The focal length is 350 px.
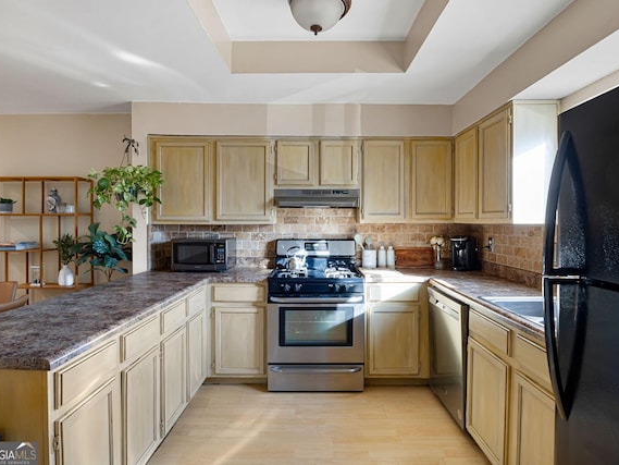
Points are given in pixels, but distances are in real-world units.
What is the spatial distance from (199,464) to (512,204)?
2.47 metres

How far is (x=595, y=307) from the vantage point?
0.95 meters

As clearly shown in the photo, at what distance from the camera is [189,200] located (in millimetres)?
3220

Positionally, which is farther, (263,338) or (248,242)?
(248,242)

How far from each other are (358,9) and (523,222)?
1.69 meters

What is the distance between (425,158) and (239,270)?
201 cm

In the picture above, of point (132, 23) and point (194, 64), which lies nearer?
point (132, 23)

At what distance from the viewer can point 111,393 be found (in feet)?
5.15

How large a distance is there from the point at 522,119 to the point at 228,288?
2468 millimetres

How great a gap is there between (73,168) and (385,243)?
3.23 meters

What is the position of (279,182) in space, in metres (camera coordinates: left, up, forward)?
(0.28, 0.46, 3.22)

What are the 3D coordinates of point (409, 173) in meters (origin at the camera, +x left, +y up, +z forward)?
(-0.92, 0.54, 3.23)

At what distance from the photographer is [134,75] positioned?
259 cm

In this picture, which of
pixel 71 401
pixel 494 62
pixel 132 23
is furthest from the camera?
pixel 494 62

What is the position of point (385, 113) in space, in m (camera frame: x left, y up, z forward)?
(-0.70, 1.08, 3.20)

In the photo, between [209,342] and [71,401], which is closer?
[71,401]

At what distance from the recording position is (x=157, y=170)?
3.13 m

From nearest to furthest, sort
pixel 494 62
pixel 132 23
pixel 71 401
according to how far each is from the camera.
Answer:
pixel 71 401
pixel 132 23
pixel 494 62

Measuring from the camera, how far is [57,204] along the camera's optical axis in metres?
3.44

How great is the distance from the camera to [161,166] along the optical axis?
10.5 ft

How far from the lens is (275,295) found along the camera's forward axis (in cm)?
286

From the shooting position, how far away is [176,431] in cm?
234

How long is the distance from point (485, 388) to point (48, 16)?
10.1 feet
